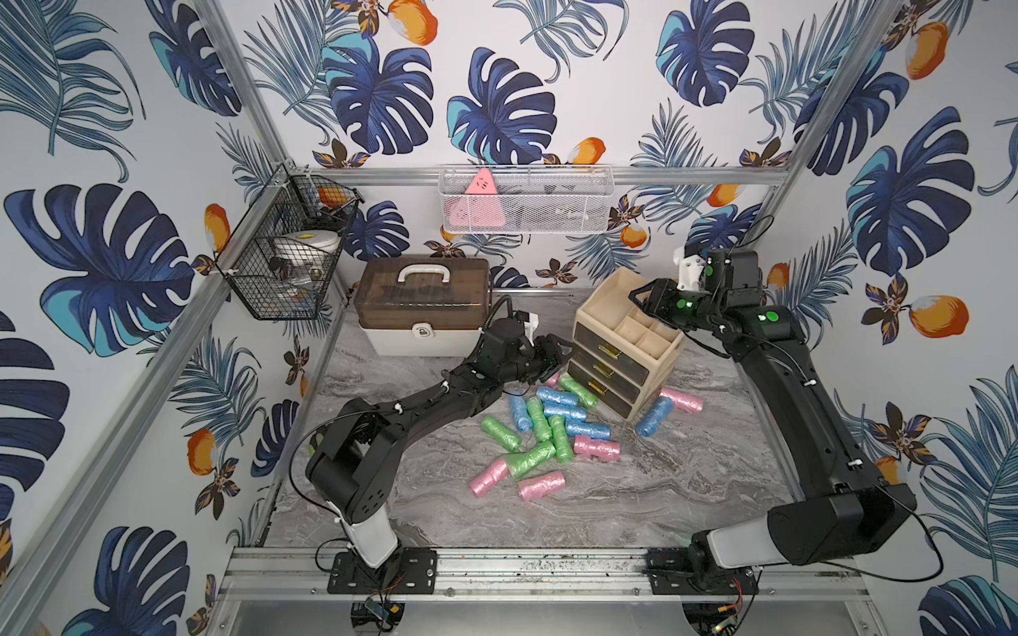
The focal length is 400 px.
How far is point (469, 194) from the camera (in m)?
0.93
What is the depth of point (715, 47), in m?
0.77
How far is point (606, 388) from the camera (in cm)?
93.4
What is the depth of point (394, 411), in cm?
52.0
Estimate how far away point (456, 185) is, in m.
0.95
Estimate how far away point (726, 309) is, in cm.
55.3
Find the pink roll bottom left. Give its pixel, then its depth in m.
(499, 467), 0.875 m
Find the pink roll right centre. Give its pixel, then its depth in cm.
(605, 451), 88.7 cm
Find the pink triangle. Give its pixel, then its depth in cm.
(481, 209), 91.0 cm
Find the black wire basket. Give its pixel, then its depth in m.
(284, 256), 0.820 m
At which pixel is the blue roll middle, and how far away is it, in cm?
(569, 409), 94.2 cm
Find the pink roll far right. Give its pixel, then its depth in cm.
(686, 402), 96.7 cm
